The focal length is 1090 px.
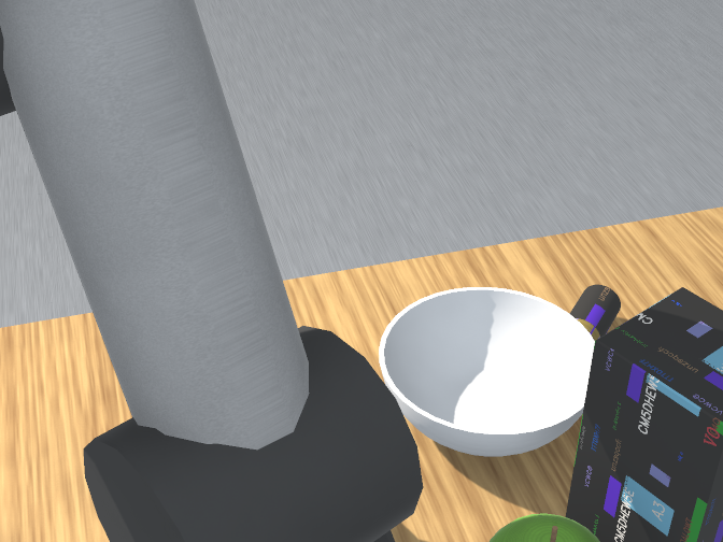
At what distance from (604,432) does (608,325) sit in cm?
18.6

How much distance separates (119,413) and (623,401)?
30.6cm

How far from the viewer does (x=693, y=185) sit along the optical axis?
210.5cm

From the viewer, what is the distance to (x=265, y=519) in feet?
1.417

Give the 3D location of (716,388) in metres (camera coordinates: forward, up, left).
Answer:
(0.469, -0.050, -0.151)

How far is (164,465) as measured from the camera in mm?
427

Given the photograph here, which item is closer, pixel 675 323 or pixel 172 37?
pixel 172 37

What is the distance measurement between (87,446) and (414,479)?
0.464 ft

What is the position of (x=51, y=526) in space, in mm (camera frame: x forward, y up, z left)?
(584, -137, 166)

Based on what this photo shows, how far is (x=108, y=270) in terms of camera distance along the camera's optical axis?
0.417 m

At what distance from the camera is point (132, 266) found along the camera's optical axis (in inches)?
16.26

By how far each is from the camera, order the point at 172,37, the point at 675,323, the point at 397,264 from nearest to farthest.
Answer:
1. the point at 172,37
2. the point at 675,323
3. the point at 397,264

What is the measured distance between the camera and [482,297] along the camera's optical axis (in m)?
0.672

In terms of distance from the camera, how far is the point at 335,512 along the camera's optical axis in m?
0.451

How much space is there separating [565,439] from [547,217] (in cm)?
141.5

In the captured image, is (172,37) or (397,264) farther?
(397,264)

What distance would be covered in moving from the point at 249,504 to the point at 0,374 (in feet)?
1.015

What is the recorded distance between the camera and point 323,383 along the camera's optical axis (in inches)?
18.28

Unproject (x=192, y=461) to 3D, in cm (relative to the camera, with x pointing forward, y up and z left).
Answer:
(42.9, -7.5, 6.7)

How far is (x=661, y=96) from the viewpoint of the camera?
2.392 m

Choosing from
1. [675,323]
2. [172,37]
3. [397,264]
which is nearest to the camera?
[172,37]

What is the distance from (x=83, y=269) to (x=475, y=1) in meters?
2.502
